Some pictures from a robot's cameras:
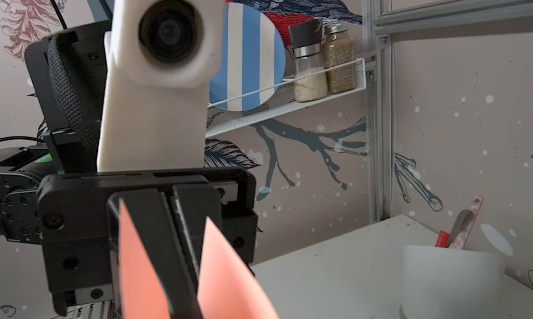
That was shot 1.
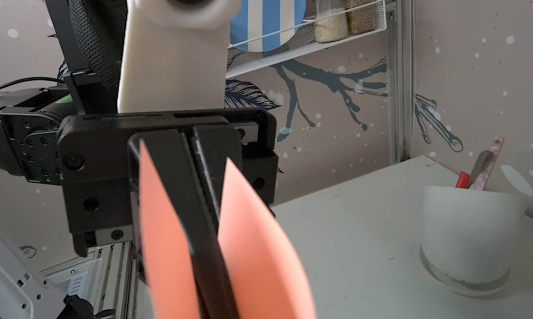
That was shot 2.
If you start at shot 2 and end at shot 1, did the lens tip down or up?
Up.
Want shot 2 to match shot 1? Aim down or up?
Up.
